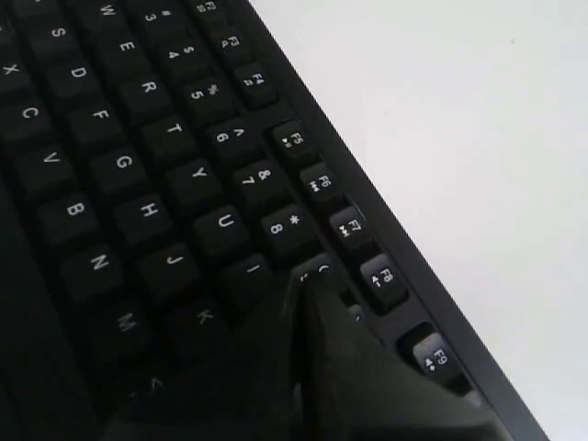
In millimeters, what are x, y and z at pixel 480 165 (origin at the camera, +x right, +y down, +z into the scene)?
(83, -16, 203)

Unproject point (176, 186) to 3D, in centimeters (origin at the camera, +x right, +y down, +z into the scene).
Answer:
(-3.7, -0.5, 14.4)

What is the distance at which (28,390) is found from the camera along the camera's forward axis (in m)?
0.116

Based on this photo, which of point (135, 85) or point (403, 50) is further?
point (403, 50)

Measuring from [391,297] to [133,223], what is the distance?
0.082m

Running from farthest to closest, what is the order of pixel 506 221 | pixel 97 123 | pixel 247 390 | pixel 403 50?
pixel 403 50 → pixel 506 221 → pixel 97 123 → pixel 247 390

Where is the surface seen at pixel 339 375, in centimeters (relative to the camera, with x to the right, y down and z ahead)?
(0.7, 2.6, 6.8)

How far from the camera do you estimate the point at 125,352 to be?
0.123 metres

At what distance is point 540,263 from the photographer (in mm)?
189

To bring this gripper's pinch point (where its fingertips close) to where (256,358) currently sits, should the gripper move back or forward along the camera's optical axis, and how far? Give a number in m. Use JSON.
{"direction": "back", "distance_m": 0.047}

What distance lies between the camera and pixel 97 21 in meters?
0.165

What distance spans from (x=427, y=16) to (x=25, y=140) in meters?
0.195

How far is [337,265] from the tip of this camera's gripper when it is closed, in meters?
0.030

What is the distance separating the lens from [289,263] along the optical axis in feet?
0.463

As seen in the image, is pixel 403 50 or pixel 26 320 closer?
pixel 26 320

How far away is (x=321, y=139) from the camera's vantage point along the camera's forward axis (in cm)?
16.4

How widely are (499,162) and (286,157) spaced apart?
10.8cm

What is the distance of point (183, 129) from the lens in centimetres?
15.3

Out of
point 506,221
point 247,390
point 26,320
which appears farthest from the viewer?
point 506,221

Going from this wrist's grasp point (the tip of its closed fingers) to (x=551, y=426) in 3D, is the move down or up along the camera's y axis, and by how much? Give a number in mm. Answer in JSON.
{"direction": "down", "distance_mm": 46}

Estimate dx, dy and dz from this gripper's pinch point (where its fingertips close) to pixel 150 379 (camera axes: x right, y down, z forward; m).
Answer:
(-0.039, 0.013, 0.001)

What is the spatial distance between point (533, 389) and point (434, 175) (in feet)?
0.292

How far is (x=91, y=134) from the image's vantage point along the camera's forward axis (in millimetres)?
146

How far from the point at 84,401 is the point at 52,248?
43 millimetres

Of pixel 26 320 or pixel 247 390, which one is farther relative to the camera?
pixel 26 320

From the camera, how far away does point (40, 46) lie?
0.157 metres

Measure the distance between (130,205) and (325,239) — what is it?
0.062 metres
